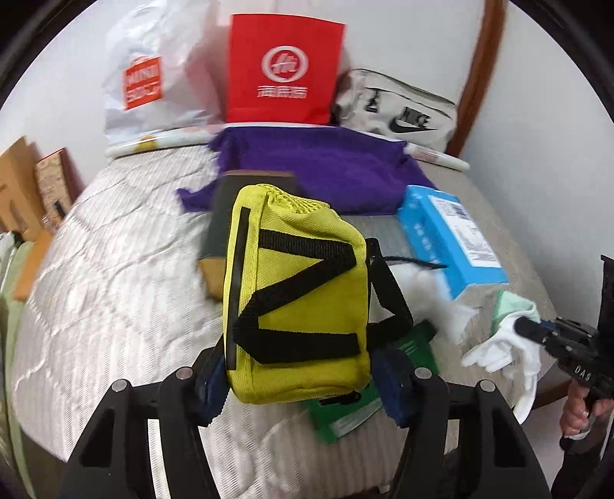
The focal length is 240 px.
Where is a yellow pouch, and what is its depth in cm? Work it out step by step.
Location: (297, 285)
Edges: (223, 294), (368, 293)
Size in the image = √((368 - 223)² + (294 - 293)²) = 145 px
Physical size ≈ 6.1 cm
Depth = focal length × physical size / size in the image = 240 × 6.1 / 145 = 10.1 cm
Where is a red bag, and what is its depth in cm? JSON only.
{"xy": [273, 65], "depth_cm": 33.5}
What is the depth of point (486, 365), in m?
0.14
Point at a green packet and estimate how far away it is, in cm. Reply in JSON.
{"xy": [333, 422], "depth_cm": 14.6}
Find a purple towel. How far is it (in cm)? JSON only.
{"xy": [361, 174], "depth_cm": 36.7}
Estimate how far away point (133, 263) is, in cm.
20.8
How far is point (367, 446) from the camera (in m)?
0.14
